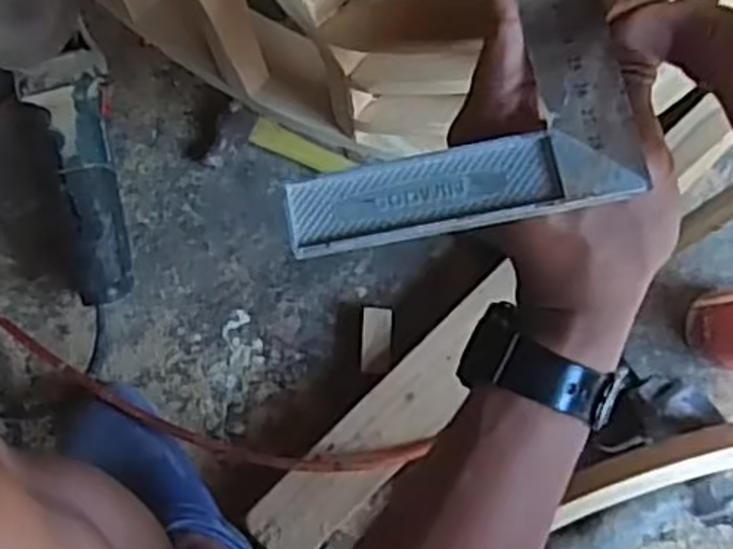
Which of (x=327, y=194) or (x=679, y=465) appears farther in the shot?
(x=679, y=465)

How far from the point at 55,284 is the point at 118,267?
0.081 meters

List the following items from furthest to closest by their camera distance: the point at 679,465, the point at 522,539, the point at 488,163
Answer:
the point at 679,465 > the point at 522,539 > the point at 488,163

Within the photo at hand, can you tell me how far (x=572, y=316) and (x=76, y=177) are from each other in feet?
1.498

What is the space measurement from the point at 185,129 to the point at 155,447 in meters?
0.276

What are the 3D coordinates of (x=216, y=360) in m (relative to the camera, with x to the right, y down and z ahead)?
(-0.130, 0.073, 0.714)

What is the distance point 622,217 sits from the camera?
0.322 metres

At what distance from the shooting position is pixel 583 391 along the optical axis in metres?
0.354

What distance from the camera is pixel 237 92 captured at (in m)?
0.558

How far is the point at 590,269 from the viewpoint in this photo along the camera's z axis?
330mm

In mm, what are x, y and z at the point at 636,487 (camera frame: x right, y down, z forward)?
(189, 153, 655)

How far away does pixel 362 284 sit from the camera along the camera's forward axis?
725mm

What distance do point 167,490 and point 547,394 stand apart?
1.256 ft

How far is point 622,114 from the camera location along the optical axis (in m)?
0.307

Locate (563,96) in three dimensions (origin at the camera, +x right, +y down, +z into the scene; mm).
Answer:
(67, -63, 309)

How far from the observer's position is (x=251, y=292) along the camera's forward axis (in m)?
0.722

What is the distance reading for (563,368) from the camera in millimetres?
349

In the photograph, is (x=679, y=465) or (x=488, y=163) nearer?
(x=488, y=163)

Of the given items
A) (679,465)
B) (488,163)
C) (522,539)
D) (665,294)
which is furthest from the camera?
(665,294)

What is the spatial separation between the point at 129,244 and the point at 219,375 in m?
0.137

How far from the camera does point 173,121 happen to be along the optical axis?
0.732 meters

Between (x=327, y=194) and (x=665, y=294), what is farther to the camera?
(x=665, y=294)

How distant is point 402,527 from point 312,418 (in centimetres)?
36.0
